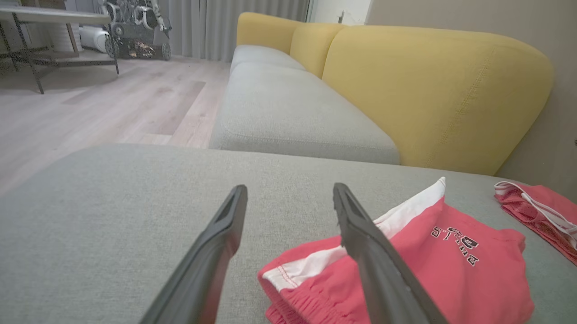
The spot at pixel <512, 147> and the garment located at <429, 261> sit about 72cm from each other.
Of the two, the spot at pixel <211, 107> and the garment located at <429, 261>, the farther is the spot at pixel <211, 107>.
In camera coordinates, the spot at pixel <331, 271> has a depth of 16cm.
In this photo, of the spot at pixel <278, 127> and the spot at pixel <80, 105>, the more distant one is the spot at pixel <80, 105>.
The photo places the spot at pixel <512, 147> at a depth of 64cm.
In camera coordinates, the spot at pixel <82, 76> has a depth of 173cm.
